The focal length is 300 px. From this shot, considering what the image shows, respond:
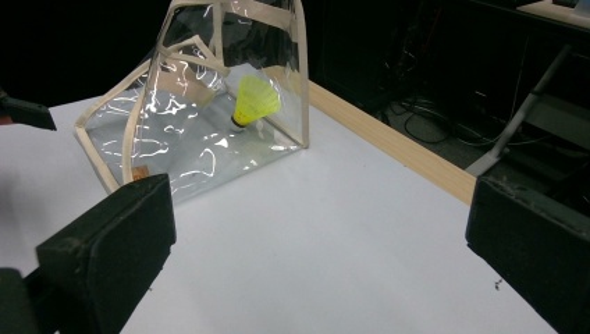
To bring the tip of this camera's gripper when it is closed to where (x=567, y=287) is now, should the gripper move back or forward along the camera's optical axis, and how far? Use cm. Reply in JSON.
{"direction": "back", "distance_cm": 5.1}

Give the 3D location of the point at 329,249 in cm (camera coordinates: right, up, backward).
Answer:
(3.6, -8.7, -31.6)

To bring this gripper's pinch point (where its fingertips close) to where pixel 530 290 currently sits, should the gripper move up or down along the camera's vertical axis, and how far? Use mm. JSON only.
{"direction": "down", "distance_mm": 22}

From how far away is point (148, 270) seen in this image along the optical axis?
2.87 inches

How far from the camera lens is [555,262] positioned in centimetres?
6.3

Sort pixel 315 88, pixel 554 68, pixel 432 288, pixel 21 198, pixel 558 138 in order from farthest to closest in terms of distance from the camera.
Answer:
pixel 558 138
pixel 554 68
pixel 315 88
pixel 21 198
pixel 432 288

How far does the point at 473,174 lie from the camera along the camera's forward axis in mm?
1399

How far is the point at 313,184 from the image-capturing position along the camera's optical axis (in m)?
0.39

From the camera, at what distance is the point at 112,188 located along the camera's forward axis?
33.9cm

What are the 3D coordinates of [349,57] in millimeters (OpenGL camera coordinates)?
(313, 614, -1707)

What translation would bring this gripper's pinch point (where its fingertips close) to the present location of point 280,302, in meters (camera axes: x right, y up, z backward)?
(-0.021, -0.115, -0.156)

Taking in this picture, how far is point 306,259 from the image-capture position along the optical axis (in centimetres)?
30.5

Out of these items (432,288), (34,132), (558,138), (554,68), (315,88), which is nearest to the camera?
(432,288)

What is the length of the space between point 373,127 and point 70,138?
465 mm

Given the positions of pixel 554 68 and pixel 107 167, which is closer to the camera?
pixel 107 167

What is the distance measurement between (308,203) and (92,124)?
1.061ft

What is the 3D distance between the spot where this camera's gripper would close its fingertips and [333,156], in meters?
0.33

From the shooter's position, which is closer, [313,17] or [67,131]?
[67,131]

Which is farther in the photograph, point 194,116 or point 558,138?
point 558,138

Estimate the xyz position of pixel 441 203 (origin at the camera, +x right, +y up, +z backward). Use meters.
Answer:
(0.186, -0.047, -0.381)

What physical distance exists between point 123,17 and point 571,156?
7.198ft

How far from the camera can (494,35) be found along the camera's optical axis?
1377mm

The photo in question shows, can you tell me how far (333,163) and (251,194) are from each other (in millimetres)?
126

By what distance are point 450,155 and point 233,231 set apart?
150.4 centimetres

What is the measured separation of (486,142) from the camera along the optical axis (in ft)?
5.39

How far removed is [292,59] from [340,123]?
0.18 meters

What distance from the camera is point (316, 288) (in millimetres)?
282
